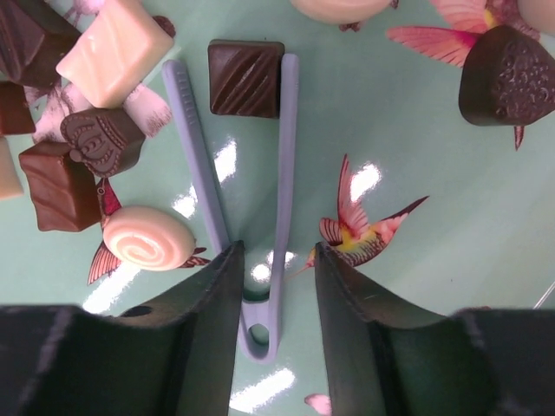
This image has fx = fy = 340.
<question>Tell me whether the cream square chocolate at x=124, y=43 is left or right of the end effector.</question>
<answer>left</answer>
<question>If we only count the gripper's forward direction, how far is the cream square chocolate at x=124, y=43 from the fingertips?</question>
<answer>33 mm</answer>
